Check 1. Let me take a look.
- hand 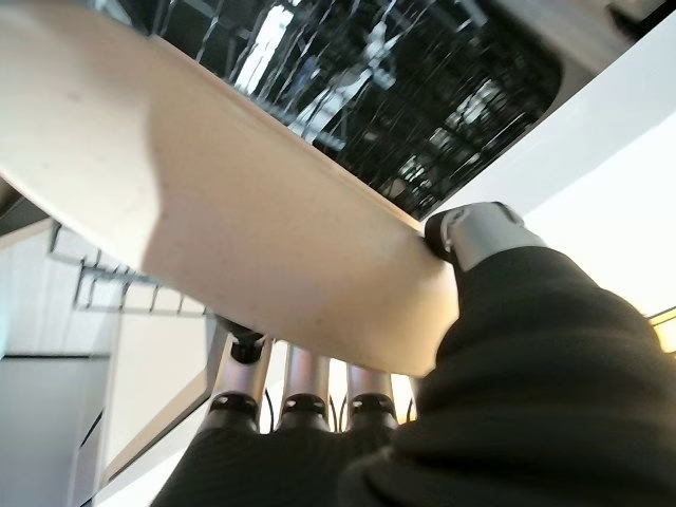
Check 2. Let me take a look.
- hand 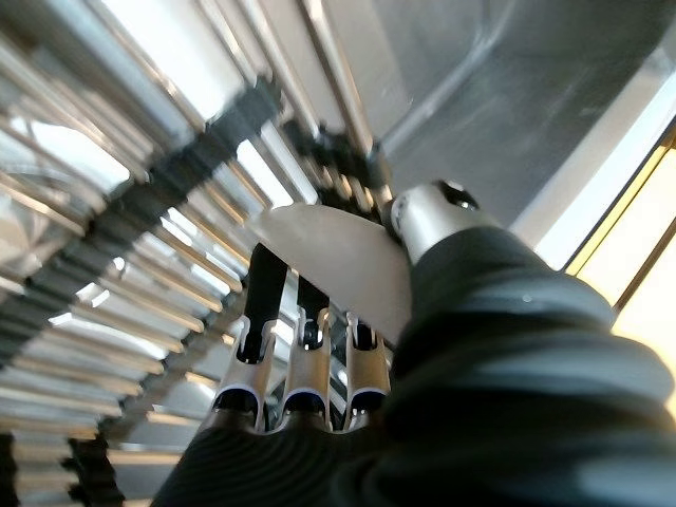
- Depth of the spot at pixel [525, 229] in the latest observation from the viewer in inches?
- Roughly 11.5 inches.
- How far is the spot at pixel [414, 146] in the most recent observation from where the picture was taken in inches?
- About 15.7 inches from the camera.
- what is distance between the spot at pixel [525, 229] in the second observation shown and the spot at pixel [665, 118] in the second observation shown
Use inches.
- Around 8.9 inches.
